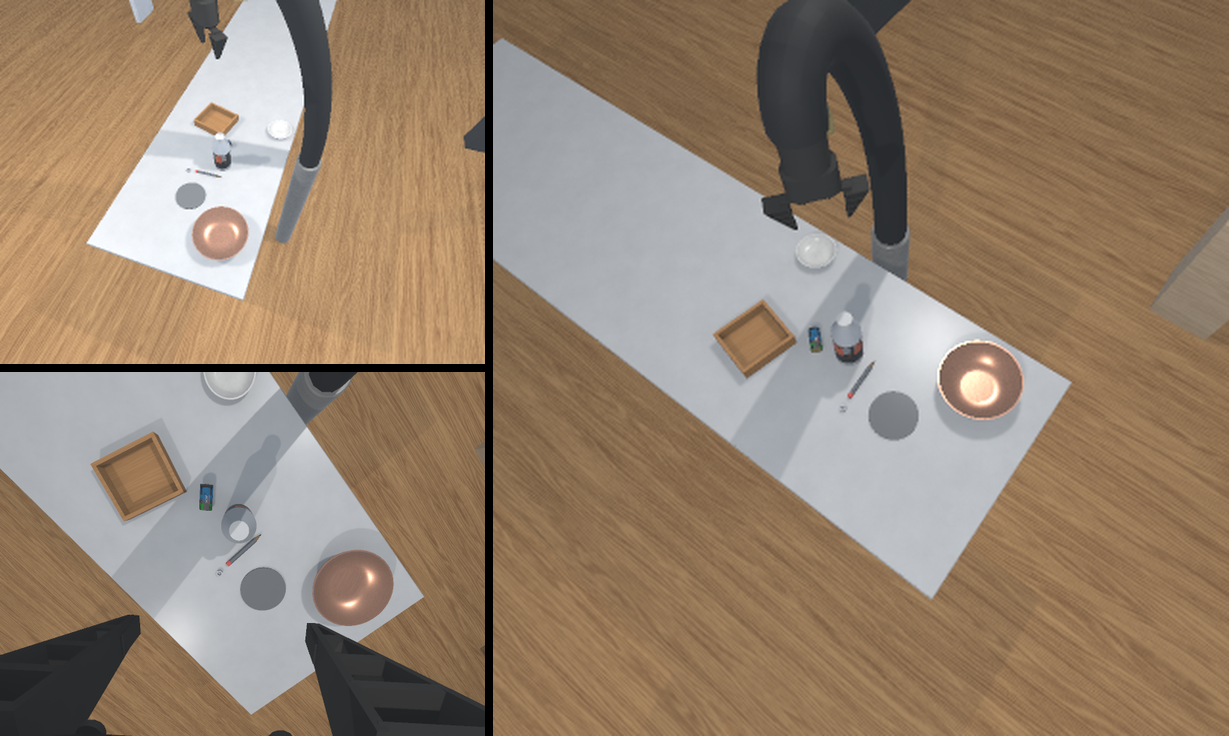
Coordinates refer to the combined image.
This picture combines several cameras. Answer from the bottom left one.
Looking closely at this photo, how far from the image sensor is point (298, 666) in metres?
0.634

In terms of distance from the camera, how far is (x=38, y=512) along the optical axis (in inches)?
50.49

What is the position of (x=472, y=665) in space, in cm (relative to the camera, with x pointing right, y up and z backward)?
(138.9, -66.8, -156.3)

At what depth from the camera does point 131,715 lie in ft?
5.255

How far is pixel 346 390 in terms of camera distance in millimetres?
1175

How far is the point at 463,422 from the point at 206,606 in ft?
4.861

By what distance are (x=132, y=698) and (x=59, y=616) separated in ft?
2.136

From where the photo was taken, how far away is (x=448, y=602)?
1455mm

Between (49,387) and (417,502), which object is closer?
(49,387)

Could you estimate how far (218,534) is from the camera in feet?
1.797

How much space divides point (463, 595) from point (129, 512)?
5.750ft

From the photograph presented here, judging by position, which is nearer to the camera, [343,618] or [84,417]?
[84,417]

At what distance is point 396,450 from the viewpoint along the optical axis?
1.245m

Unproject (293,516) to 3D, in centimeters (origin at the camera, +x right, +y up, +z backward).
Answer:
(10.5, 7.8, -54.1)

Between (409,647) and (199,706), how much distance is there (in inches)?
51.50

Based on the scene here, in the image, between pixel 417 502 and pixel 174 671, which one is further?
pixel 174 671

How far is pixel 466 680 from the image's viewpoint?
1589 millimetres
